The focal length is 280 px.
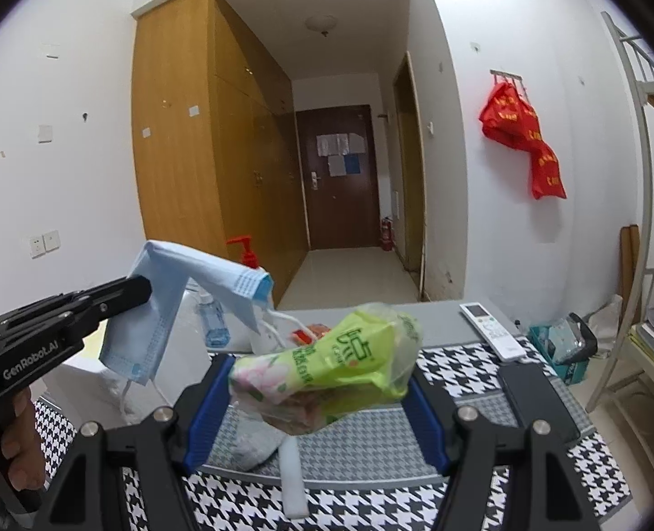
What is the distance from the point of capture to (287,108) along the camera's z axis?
312.5 cm

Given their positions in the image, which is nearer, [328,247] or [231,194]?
[231,194]

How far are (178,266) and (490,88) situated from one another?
151.8 cm

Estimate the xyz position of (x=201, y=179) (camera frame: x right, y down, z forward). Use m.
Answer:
(-0.686, -0.488, 1.377)

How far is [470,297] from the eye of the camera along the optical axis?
1.33 metres

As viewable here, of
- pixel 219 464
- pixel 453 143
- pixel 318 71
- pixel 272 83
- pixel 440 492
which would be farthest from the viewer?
pixel 318 71

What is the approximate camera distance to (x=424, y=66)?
138.5 centimetres

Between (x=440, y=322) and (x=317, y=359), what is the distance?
470 millimetres

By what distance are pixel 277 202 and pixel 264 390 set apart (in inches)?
102.23

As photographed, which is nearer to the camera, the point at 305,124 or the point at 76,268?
the point at 76,268

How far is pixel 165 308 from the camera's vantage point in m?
0.16

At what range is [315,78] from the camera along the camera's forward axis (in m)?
3.33

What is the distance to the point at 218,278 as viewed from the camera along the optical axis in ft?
0.48

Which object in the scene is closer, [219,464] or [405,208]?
[219,464]

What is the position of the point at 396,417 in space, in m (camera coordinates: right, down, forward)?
(0.087, 0.182, 0.294)

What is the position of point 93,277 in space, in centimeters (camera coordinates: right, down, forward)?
(-119.7, 3.5, 106.0)

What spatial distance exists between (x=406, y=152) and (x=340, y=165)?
4.427 feet

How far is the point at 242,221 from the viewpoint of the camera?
1.73 meters

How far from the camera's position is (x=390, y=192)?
367.0cm

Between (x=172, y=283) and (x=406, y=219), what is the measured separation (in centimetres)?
278.5

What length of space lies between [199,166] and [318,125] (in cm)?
267.1

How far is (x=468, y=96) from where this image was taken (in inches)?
40.48

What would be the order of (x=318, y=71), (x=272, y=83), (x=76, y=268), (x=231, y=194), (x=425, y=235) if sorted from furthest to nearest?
(x=318, y=71) > (x=272, y=83) > (x=425, y=235) > (x=231, y=194) > (x=76, y=268)
